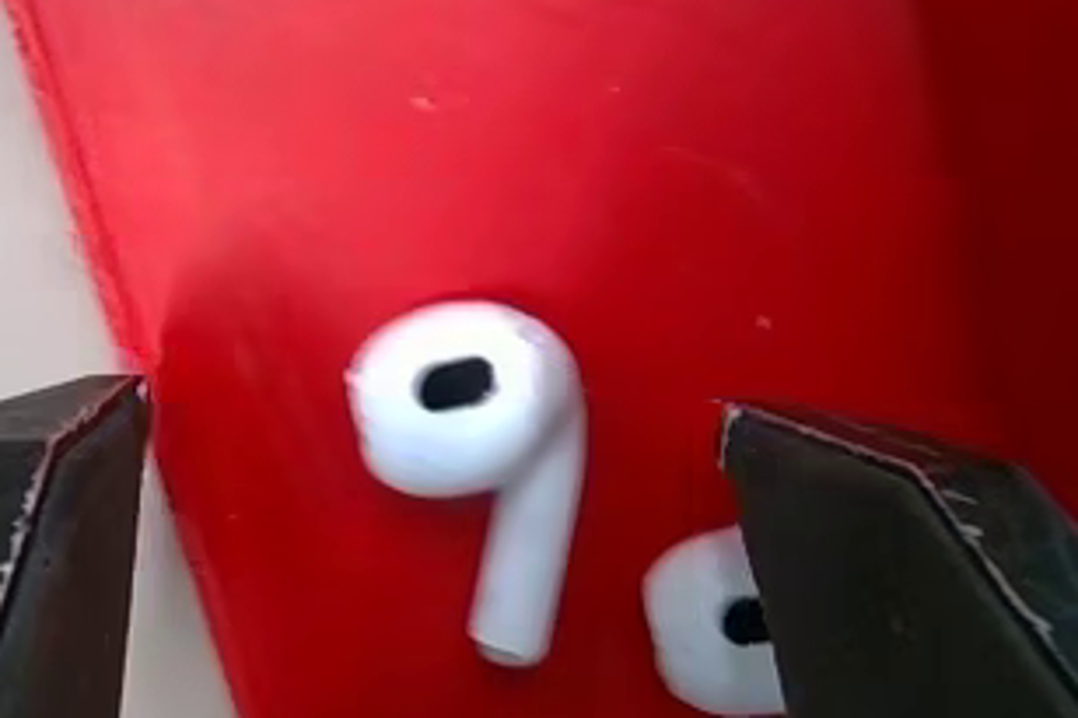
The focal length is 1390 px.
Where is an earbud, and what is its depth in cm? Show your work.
Pixel: (463, 390)
Endpoints: (383, 483), (579, 483)
Apparent span = 579 - 383 = 196 px
Physical span ≈ 1.5 cm
Distance from the camera = focal length × physical span / apparent span = 1390 × 1.5 / 196 = 10.6 cm
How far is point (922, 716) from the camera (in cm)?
7.5
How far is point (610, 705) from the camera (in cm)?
11.0
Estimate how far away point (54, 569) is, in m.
0.073
